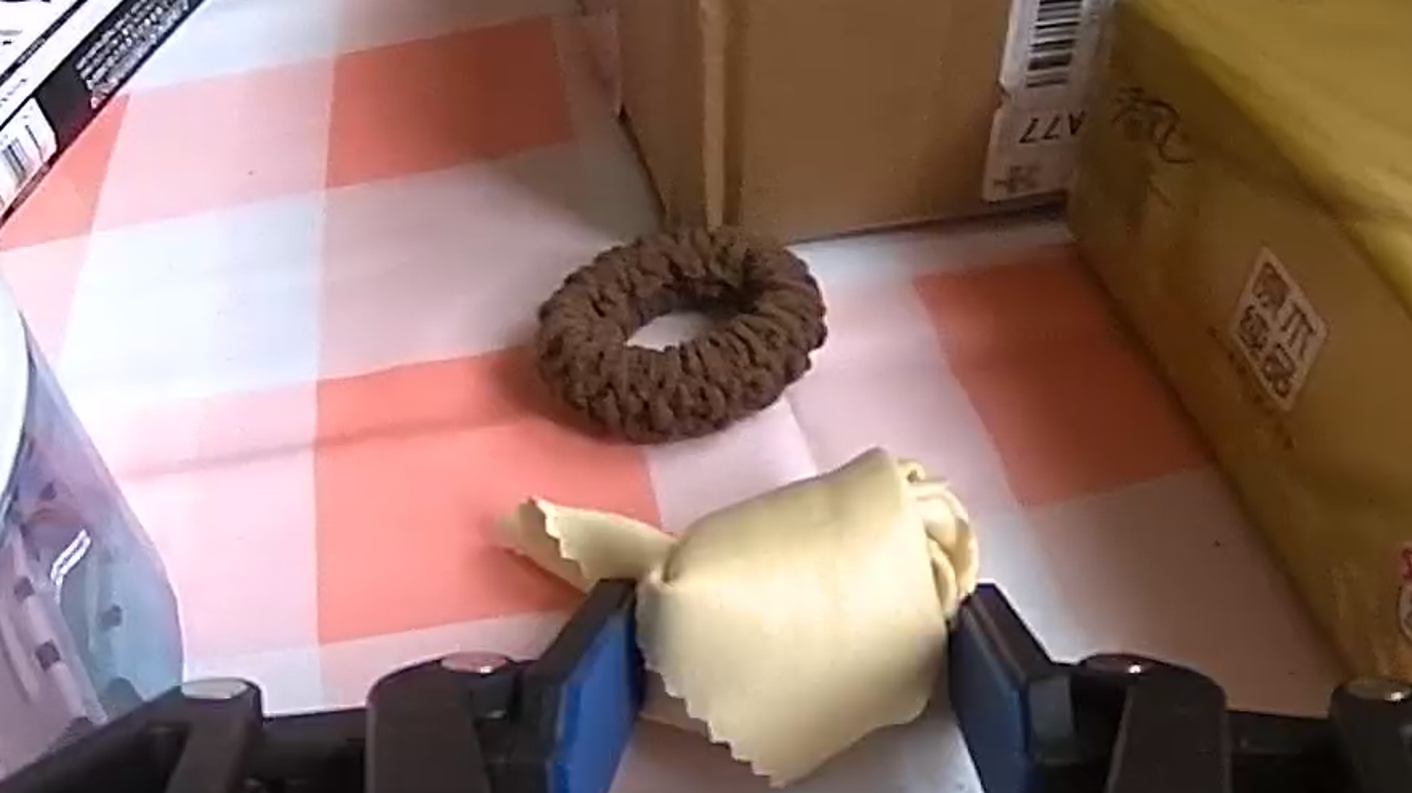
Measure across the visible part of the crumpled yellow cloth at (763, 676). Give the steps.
Physical span ≈ 3.3 cm
Edges: (738, 506), (779, 781)
Apparent span = sqrt((779 - 738)^2 + (781 - 506)^2) = 278 px
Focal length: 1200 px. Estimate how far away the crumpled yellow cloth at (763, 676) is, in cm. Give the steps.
Depth = focal length * physical span / apparent span = 1200 * 3.3 / 278 = 14.2 cm
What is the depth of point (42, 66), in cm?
24.0
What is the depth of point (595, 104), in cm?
26.1
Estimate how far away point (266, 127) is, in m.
0.26
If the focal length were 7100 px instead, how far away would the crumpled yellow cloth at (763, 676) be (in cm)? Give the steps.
Depth = focal length * physical span / apparent span = 7100 * 3.3 / 278 = 84.3 cm
